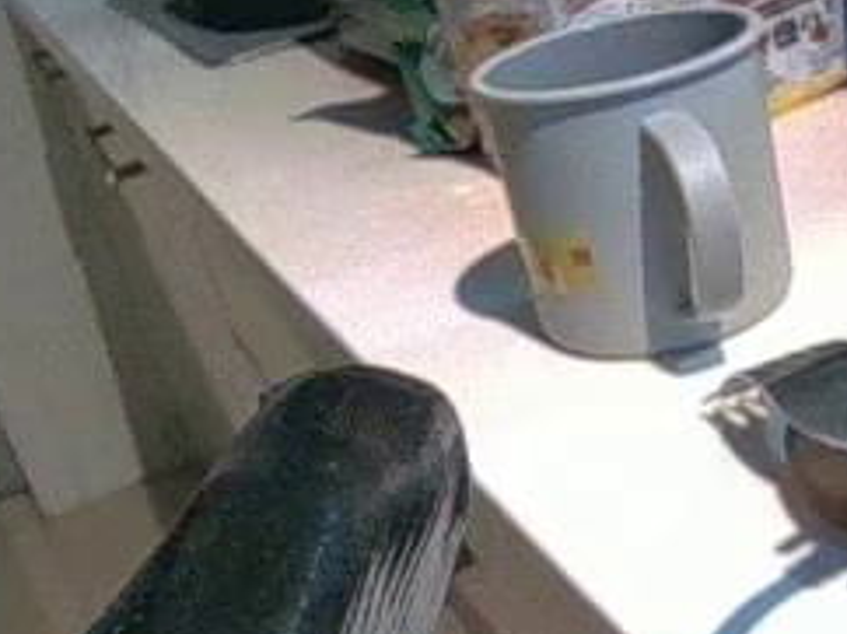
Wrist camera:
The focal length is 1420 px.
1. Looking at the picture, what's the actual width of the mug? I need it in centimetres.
7.3cm.
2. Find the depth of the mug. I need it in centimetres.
36.7cm.
